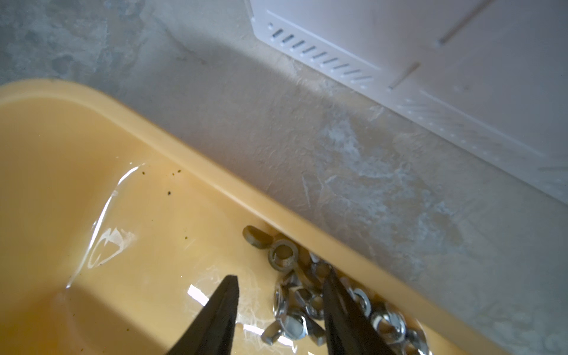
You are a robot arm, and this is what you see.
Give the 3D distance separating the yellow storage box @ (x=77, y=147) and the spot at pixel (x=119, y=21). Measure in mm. 89
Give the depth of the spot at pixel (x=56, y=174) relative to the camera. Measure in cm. 9.7
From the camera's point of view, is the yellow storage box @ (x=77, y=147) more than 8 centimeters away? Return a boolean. True
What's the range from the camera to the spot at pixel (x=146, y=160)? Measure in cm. 12.5
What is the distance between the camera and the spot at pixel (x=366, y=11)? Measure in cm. 7.0
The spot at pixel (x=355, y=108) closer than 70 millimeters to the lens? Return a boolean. False
